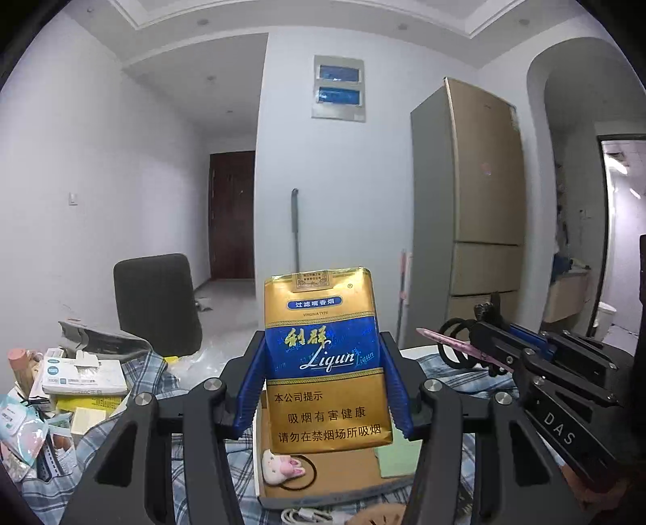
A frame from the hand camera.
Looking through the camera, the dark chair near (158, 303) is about 831 millimetres away.
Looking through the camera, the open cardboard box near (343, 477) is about 222 millimetres away.
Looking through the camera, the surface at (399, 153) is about 1354 millimetres away.
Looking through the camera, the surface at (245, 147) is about 3623 millimetres away.
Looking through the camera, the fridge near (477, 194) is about 936 millimetres away.
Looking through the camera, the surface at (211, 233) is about 3875 millimetres away.
